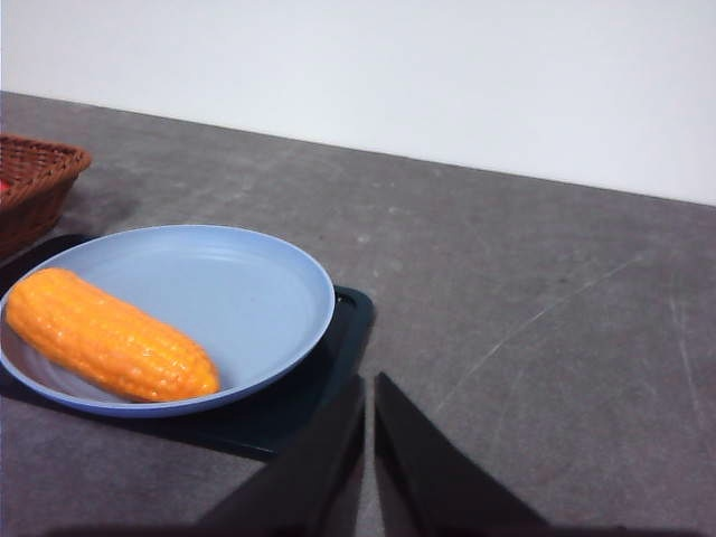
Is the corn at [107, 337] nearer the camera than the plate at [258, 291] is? yes
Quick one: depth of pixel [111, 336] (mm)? 264
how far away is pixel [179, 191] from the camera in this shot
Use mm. 539
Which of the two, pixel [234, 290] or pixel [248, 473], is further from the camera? pixel [234, 290]
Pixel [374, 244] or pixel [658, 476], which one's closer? pixel [658, 476]
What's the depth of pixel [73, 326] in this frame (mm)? 267
